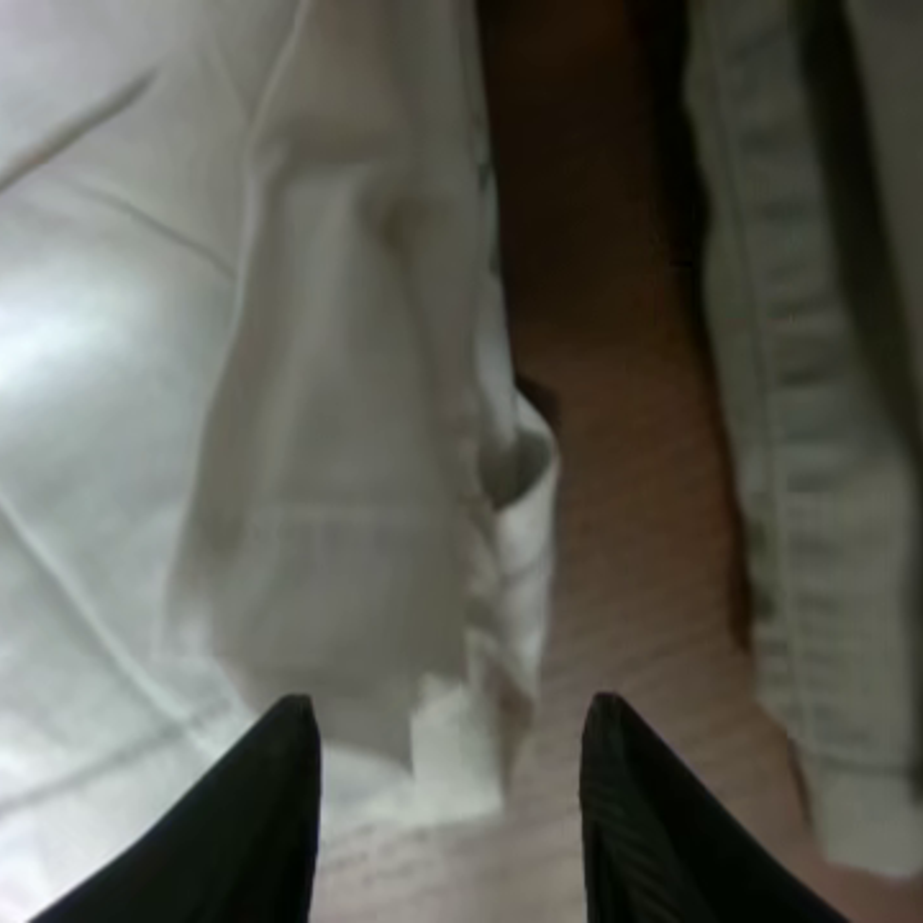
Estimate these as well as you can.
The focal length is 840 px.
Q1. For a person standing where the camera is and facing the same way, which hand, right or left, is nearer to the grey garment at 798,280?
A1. Right.

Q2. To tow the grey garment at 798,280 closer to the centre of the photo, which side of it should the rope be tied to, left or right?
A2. Left.

